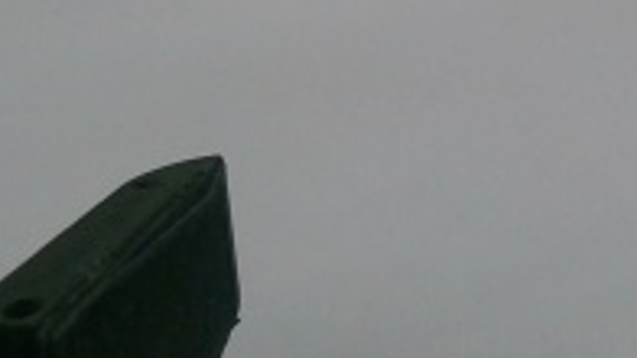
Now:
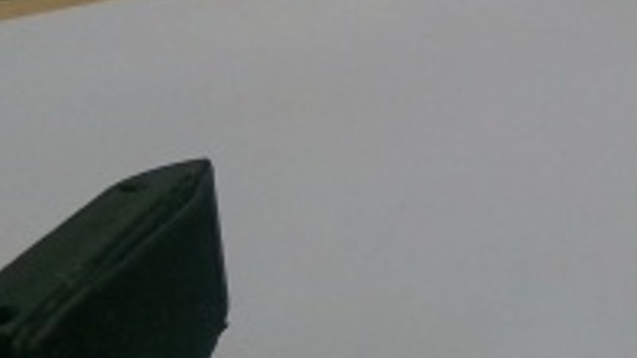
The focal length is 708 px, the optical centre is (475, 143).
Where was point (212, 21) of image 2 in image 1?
out of view
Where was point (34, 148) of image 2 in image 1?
[65, 121]
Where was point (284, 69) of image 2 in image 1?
[334, 47]
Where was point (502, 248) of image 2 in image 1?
[574, 270]
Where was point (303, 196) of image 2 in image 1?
[352, 194]
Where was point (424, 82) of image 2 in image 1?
[485, 69]
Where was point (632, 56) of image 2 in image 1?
out of view
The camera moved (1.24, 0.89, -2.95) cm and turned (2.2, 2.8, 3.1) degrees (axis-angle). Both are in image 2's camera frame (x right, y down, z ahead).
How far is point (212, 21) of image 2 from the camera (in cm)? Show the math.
In image 1: out of view, so can't triangulate
Depth by eye ≈ 40.0 cm
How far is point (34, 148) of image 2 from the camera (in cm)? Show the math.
In image 1: (65, 121)
Lens distortion: small
Corrected for the turn = (65, 121) rotated by (-2.2, -2.8, -3.1) degrees = (17, 172)
Disparity in y = 172 - 148 = 24 px
Pixels from centre = 172 - 143 = 29 px
Depth = (focal length · move down - pixels from centre · move ahead) / disparity = (708 · 0.89 - 29 · (-2.95)) / 24 = (630.12 - (-85.55)) / 24 = 715.67 / 24 = 29.8 cm
